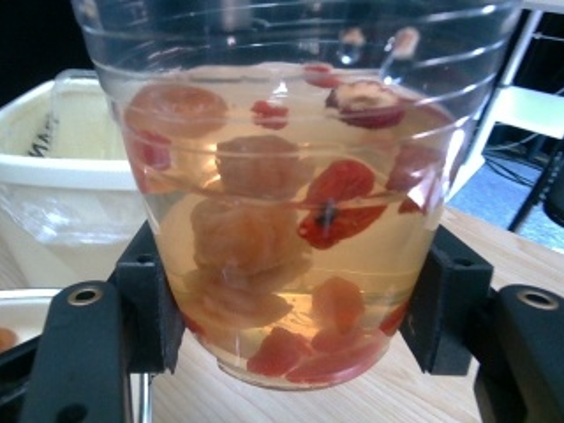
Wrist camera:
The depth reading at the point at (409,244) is 7cm.
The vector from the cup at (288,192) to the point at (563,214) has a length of 98cm.
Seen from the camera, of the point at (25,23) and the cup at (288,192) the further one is the point at (25,23).
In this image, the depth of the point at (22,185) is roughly 23cm.
